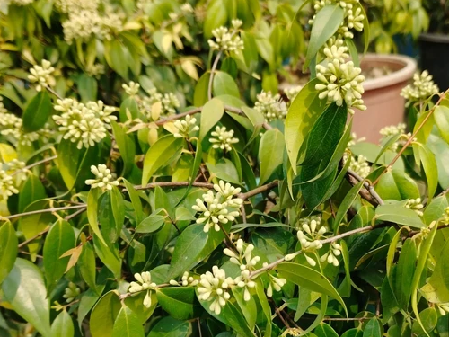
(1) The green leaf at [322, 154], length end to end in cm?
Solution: 14.0cm
